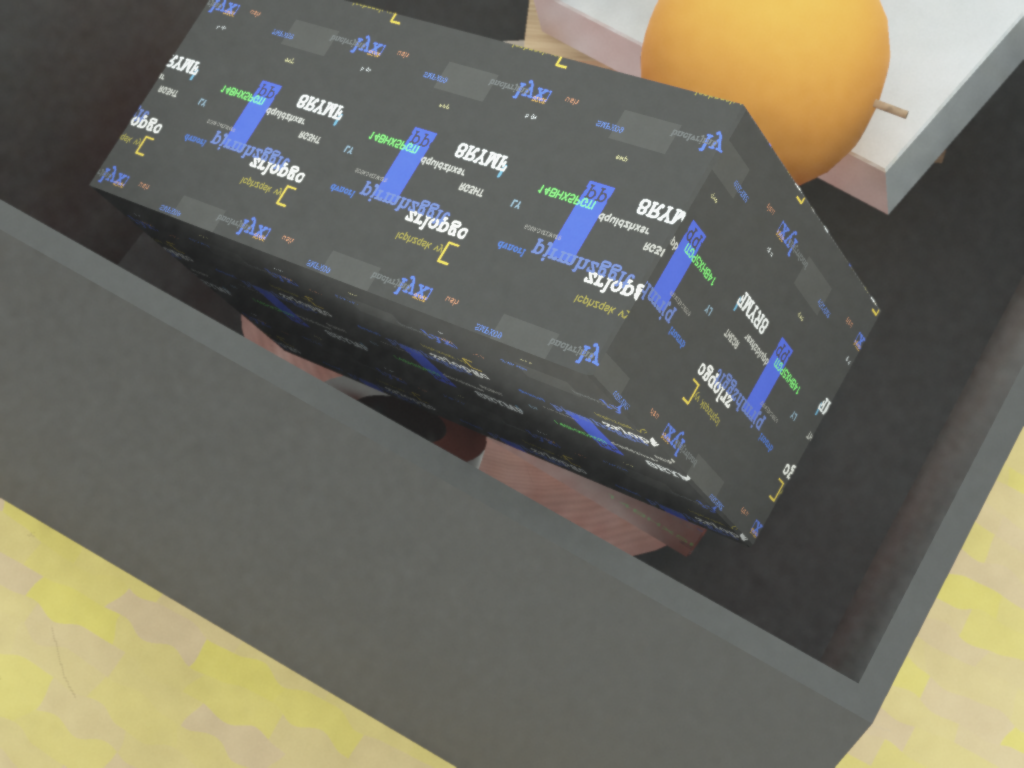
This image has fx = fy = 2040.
Between the box at (505, 244) and the surface at (567, 476), how far is it? Roughly is fine.
8 in.
distance the surface at (400, 729) and the surface at (896, 111)
Roughly is fine.
10 in.
Along the viewing direction, how far away is the surface at (559, 237)? Roughly is fine.
18 in.
camera to the box at (505, 244) distance pls
Roughly is fine.
18 in.
Between the surface at (559, 237) and the surface at (673, 517), how far is it? Roughly is fine.
7 in.
Estimate how far from the lens the surface at (477, 46) is. Roughly is fine.
19 in.
Given 40 in, is the surface at (358, 523) nearer the camera than that? True or false?
True.
How far is the surface at (400, 729) from where the picture was taken? Roughly is fine.
26 in.
